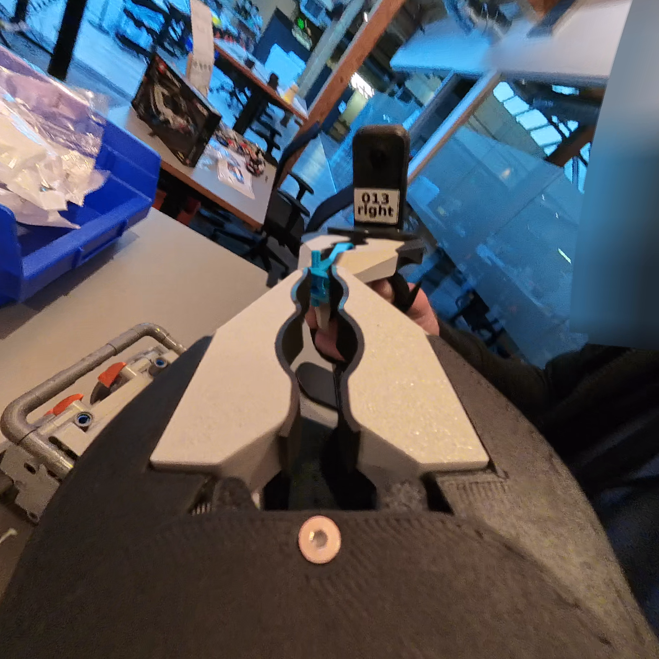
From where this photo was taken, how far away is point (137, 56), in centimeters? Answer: 414.8
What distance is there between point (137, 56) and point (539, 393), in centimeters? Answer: 594.8
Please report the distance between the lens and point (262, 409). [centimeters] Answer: 7.5
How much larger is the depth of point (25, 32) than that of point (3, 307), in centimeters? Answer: 231.7
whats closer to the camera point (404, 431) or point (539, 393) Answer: point (404, 431)
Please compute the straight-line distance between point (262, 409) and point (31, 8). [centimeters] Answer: 466.5
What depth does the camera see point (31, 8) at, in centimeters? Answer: 270.3
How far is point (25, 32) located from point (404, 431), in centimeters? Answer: 435.4
